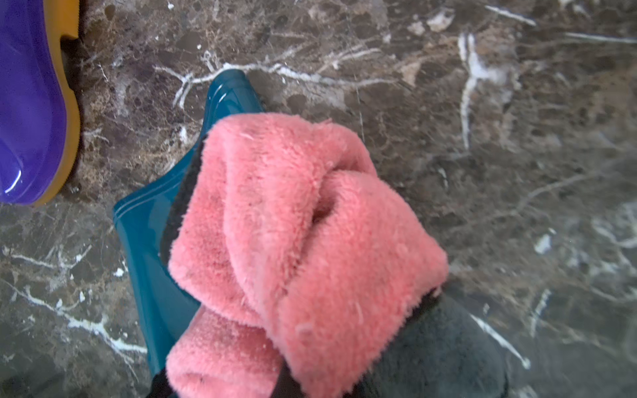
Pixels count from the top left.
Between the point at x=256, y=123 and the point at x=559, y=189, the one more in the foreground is the point at x=256, y=123.
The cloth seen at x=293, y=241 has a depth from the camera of 7.4 cm.
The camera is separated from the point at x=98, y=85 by 24.2 cm.
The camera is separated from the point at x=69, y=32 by 23.7 cm.
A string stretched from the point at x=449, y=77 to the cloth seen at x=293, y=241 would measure 15.0 cm.
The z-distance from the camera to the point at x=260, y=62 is 18.8 cm.
